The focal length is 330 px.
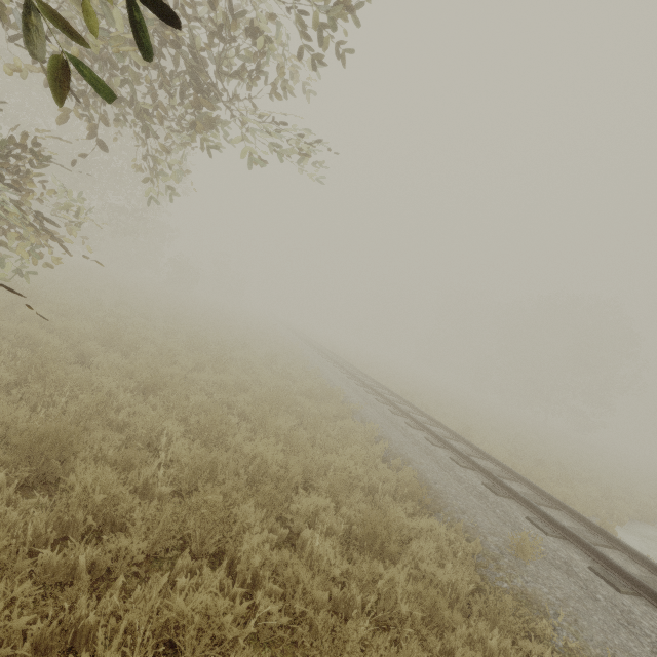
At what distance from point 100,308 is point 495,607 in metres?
14.1

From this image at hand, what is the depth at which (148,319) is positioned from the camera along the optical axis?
44.1 feet

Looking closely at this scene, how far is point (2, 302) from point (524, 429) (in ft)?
98.4

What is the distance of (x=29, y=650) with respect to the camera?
222 cm

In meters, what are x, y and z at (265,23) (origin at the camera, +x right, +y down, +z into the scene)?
(-0.73, -3.52, 3.79)

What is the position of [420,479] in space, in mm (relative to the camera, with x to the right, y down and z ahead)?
(2046, 3372, 7316)

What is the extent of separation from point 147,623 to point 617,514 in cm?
1488

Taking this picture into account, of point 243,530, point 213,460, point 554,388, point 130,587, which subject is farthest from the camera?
point 554,388

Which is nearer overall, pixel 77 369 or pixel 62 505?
pixel 62 505

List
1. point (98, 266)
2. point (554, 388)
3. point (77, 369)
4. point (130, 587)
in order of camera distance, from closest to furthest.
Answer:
point (130, 587) → point (77, 369) → point (98, 266) → point (554, 388)

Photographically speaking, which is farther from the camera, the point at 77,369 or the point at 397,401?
the point at 397,401

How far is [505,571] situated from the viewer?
497cm

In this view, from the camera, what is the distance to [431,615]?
395 cm

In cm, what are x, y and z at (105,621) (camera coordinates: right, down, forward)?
(-172, 225, 253)

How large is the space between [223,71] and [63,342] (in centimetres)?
688

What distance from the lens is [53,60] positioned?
4.02ft

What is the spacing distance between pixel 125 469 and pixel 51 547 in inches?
47.3

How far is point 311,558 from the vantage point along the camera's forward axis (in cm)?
401

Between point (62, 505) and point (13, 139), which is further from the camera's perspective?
point (13, 139)

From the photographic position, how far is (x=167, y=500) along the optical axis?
417 cm
